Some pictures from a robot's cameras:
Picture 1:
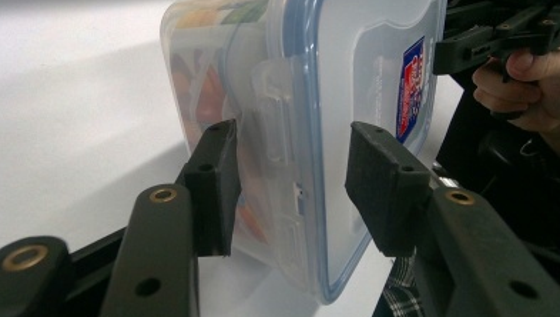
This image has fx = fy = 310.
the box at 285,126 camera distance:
10 cm
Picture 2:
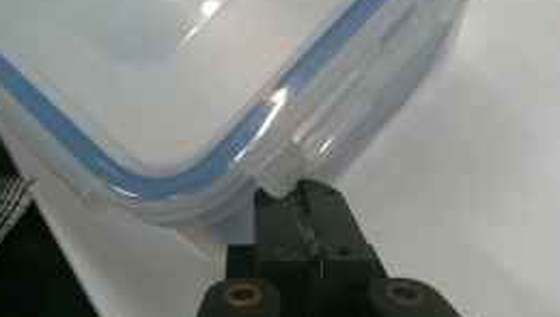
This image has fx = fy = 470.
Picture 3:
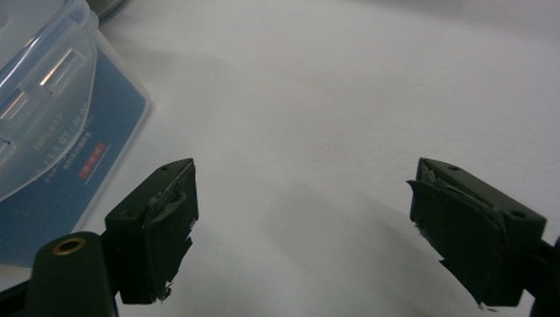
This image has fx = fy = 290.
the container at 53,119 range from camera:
11 cm
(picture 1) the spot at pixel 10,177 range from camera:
12 cm
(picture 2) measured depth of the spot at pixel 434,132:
15 cm
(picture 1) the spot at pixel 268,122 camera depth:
10 cm
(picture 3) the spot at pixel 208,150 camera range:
16 cm
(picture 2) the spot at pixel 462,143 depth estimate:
15 cm
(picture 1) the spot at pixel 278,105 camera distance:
10 cm
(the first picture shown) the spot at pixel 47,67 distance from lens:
16 cm
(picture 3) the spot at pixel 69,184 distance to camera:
13 cm
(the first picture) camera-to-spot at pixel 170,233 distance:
6 cm
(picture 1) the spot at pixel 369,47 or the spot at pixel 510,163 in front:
the spot at pixel 369,47
